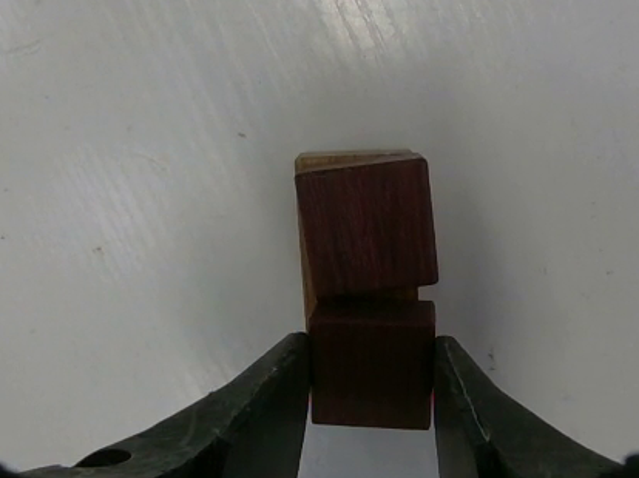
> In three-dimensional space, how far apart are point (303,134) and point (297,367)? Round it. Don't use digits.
six centimetres
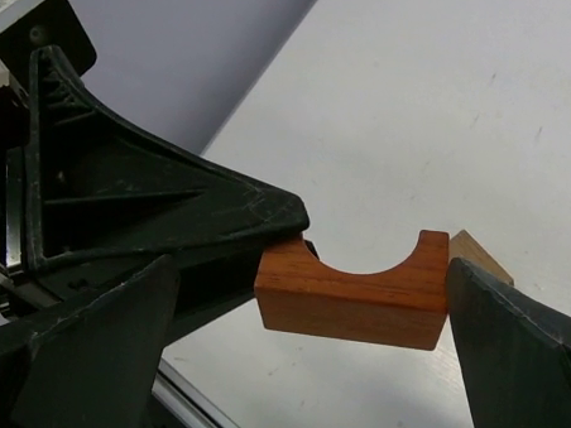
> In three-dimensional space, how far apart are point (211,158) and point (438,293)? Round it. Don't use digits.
fifty-two centimetres
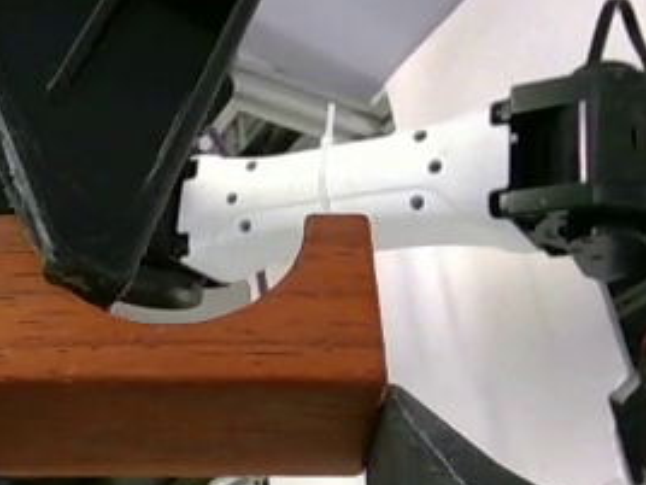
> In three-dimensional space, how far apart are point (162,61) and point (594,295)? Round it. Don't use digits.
forty-eight centimetres
